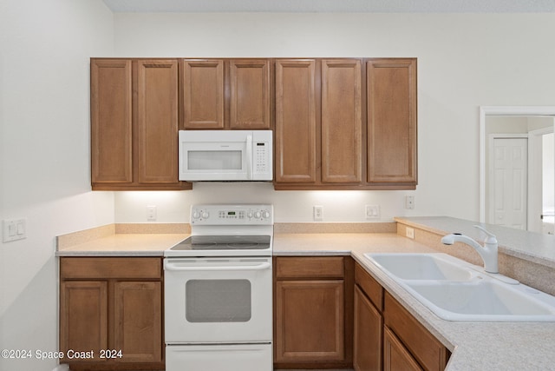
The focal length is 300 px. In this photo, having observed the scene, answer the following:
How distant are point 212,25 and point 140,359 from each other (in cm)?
269

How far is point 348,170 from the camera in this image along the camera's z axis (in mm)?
2305

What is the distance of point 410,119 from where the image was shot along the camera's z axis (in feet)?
7.48

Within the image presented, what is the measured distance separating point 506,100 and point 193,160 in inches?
109

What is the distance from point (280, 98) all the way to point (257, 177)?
2.08 feet

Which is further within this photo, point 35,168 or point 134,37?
point 134,37

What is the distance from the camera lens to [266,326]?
196 centimetres

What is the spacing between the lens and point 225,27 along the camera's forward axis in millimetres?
2652

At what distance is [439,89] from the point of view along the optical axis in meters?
2.66

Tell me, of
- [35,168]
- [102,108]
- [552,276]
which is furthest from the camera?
[102,108]

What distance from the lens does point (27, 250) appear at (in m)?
1.74

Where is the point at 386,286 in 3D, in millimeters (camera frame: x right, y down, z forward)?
(499, 461, 1361)

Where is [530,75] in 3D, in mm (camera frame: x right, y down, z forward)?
(2271, -990, 2668)

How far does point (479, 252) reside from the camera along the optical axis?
1418mm

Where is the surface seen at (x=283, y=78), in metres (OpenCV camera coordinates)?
(0.04, -0.82, 2.29)

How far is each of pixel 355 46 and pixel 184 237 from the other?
7.37 ft

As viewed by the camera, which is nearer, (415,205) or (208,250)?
(208,250)

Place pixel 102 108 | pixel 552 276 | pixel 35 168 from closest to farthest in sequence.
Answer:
pixel 552 276 < pixel 35 168 < pixel 102 108

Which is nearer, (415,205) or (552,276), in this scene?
(552,276)

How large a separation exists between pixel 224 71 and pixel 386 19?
155 centimetres

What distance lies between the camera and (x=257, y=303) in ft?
6.44

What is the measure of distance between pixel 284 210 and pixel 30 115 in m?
1.87

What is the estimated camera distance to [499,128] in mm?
3732
